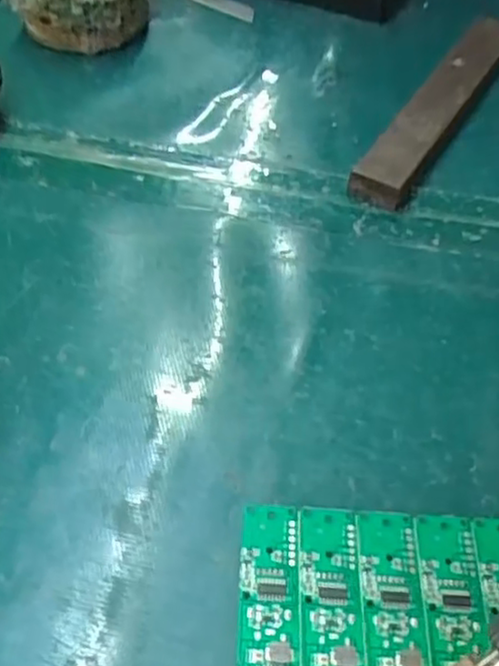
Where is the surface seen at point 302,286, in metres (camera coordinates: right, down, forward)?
(0.026, -0.023, 0.349)

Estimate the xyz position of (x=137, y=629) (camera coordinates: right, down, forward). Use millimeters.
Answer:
(-40, 105, 234)

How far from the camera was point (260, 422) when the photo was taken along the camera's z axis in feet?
0.966

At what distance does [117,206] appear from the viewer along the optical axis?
0.379 m

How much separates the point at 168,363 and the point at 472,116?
0.848ft

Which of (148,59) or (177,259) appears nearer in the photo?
(177,259)

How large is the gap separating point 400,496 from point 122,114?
0.945 ft

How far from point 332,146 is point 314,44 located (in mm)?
128

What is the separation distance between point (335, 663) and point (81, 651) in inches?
3.44

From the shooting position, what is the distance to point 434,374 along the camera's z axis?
31.9cm

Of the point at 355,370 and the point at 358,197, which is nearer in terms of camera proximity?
the point at 355,370

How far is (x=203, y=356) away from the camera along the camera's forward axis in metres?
0.316

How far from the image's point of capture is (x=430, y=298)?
349 mm

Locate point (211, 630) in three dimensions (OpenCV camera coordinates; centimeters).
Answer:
(-1.3, 10.5, 23.3)

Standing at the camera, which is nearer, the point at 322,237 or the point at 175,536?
the point at 175,536

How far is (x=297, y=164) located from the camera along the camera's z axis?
411 millimetres

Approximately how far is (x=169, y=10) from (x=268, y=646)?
451 millimetres

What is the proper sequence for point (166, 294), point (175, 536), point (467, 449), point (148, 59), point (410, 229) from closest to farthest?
1. point (175, 536)
2. point (467, 449)
3. point (166, 294)
4. point (410, 229)
5. point (148, 59)

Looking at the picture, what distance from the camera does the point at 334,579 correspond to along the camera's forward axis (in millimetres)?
238

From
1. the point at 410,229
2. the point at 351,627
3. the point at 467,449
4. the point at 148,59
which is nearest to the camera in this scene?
the point at 351,627

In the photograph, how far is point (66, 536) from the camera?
254mm

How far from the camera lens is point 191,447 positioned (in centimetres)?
28.5

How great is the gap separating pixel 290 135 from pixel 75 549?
282mm
